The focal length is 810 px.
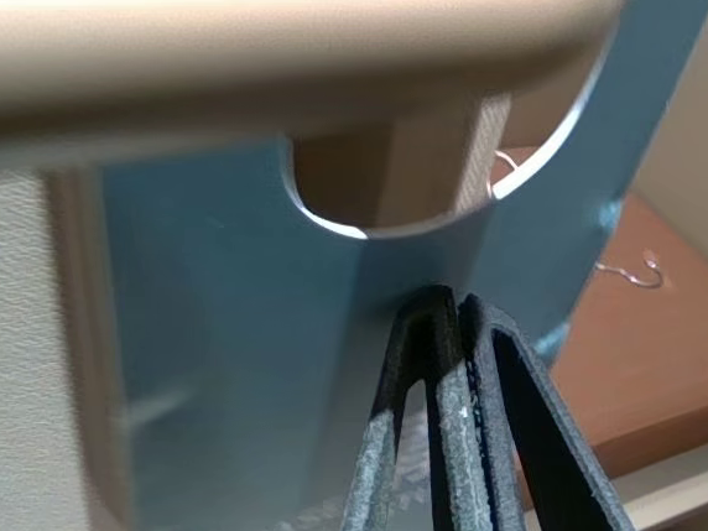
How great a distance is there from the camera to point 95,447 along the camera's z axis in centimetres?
19.1

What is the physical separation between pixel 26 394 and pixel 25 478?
2.9 centimetres

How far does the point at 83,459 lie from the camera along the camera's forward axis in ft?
0.65

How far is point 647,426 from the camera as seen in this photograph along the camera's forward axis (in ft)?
2.39

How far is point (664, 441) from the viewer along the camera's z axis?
0.77 meters

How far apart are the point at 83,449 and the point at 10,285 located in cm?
5.4

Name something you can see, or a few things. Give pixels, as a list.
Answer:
- handle [110,40]
- sign [234,386]

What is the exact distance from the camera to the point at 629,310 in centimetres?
84.7

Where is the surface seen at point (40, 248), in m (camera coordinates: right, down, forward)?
(-0.061, -0.003, 0.158)

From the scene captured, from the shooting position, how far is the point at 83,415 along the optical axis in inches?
7.25

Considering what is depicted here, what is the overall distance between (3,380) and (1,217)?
42 millimetres

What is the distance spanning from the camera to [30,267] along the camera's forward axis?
16.0 cm

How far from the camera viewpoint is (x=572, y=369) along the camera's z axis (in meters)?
0.76

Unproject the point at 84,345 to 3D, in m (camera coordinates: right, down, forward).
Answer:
(-0.055, 0.017, 0.166)
